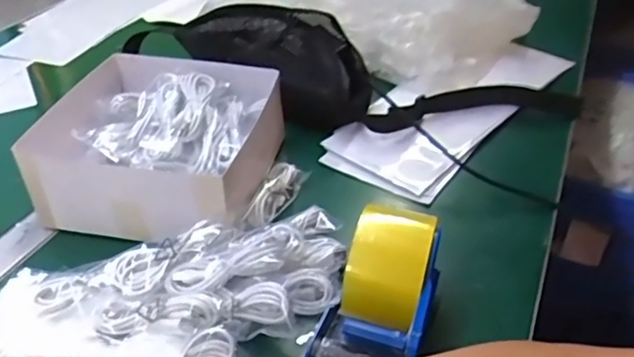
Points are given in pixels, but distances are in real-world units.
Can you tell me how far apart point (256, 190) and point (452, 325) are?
23.8cm

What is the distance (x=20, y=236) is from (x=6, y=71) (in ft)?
1.229

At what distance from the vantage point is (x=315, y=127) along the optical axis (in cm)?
70.6

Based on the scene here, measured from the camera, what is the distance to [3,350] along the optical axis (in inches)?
17.41

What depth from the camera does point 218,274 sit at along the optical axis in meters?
0.470

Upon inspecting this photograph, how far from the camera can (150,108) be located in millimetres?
624

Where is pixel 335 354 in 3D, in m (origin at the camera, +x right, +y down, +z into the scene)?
(0.013, 0.124, 0.405)

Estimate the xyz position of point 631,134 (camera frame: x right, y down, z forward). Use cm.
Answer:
(61.8, -8.6, 113.3)

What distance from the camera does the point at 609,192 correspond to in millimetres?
1084

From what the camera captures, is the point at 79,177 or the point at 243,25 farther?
the point at 243,25

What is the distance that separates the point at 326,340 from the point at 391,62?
0.475 m

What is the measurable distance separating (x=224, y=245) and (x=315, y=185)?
6.55 inches

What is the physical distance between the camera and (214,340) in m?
0.423

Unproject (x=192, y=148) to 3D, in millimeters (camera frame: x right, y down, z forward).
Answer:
(-127, -30, 584)

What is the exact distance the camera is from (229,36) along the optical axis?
0.771 metres

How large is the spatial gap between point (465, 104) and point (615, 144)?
1.892 ft

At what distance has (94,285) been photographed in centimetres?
47.2

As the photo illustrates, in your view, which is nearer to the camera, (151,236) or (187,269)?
(187,269)

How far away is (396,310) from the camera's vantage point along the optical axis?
0.425 m

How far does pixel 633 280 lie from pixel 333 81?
934 mm

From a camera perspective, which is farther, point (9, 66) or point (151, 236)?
point (9, 66)

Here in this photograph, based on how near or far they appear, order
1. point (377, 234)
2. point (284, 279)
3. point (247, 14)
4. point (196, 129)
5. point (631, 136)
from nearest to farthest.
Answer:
point (377, 234), point (284, 279), point (196, 129), point (247, 14), point (631, 136)

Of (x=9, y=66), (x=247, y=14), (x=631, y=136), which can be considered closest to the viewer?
(x=247, y=14)
